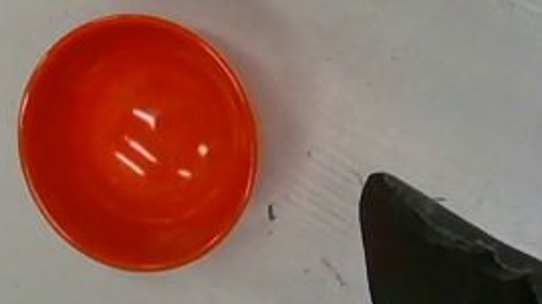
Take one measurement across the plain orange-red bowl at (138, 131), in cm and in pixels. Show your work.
True span ≈ 10.9 cm
Edge pixels: (47, 52), (227, 232)
Span in the image = sqrt((227 - 47)^2 + (232 - 52)^2) = 255 px
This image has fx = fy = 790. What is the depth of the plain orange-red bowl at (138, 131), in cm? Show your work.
Distance = focal length * true span / span in the image = 790 * 10.9 / 255 = 33.8 cm
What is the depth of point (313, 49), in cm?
36.2
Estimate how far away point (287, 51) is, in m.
0.366
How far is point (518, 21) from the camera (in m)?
0.329
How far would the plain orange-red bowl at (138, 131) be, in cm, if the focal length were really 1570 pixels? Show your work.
Distance = focal length * true span / span in the image = 1570 * 10.9 / 255 = 67.1 cm
